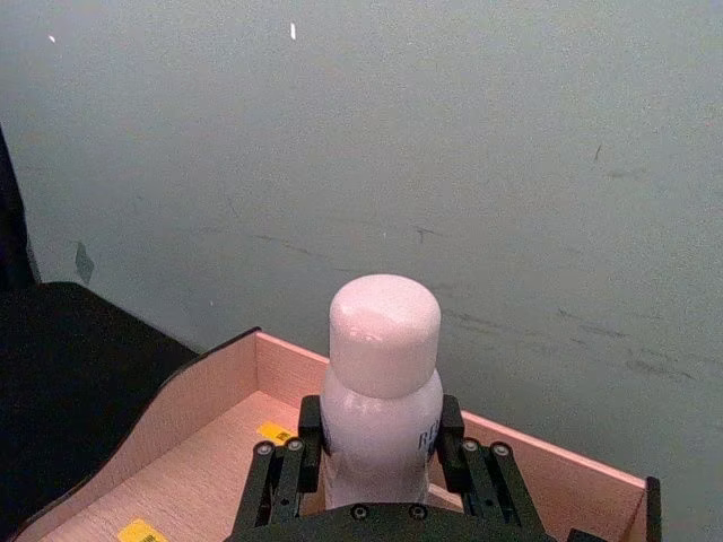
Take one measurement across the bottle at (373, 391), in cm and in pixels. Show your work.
True size ≈ 3.7 cm
Edges: (322, 392), (440, 390)
Apparent size = √((440 − 322)² + (392 − 390)²) = 118 px
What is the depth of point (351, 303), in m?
0.127
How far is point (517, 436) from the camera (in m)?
0.252
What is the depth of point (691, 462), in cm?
26.9
